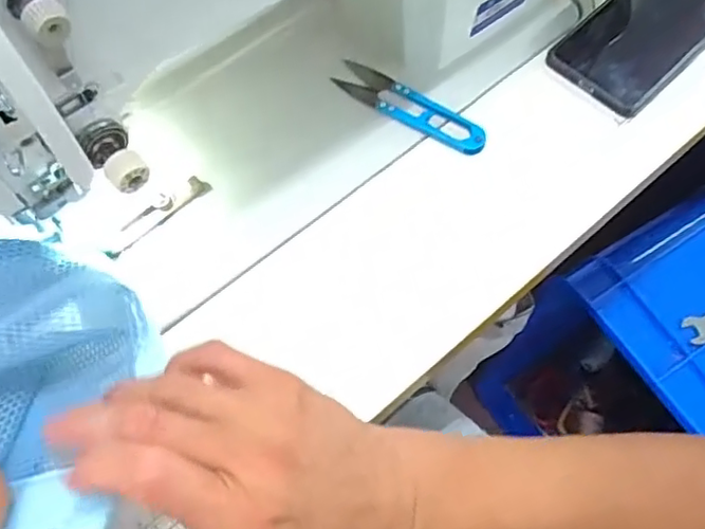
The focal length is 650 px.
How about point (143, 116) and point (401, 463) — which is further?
point (143, 116)

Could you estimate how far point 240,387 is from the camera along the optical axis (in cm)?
27.8

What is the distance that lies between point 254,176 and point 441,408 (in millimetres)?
243

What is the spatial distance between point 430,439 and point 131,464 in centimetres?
13.2

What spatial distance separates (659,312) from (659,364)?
6.0 centimetres

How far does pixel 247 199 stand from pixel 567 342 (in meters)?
0.796

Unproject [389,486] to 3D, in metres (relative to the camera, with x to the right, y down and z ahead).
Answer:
(0.016, 0.097, 0.287)

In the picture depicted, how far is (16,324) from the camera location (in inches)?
13.33

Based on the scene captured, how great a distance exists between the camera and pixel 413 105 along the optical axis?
47.1 cm

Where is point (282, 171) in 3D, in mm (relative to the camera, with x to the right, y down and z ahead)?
(-49, -64, 451)

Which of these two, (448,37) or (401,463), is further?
(448,37)

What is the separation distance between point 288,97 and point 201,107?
6.3 centimetres

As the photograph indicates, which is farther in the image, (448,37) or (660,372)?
(660,372)

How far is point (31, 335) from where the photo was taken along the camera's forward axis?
0.342 meters

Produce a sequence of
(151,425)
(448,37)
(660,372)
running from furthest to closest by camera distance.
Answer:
(660,372) > (448,37) > (151,425)

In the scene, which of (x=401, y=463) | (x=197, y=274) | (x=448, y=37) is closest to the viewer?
(x=401, y=463)

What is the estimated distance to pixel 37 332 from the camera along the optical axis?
343 mm

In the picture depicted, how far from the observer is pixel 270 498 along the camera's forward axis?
9.74 inches

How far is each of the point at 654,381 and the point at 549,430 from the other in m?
0.442

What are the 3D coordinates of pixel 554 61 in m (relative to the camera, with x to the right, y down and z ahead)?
(0.151, -0.151, 0.493)

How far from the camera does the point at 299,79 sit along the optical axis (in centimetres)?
47.7

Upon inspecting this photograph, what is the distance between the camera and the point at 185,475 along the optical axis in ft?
0.774

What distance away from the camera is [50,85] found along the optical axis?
0.865 ft
